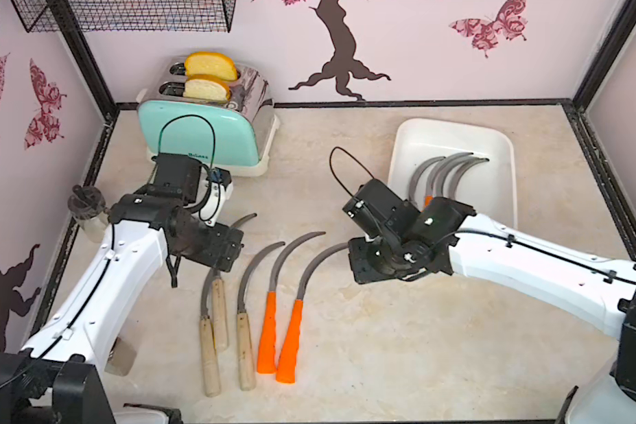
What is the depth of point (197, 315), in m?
0.904
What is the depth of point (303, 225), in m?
1.024
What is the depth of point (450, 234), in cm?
56.2
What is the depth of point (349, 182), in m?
1.095
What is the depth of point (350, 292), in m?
0.931
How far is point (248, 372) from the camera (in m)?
0.819
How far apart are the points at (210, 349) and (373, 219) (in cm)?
40.6
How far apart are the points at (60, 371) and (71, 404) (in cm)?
2.8
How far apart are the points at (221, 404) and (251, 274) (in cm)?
22.7
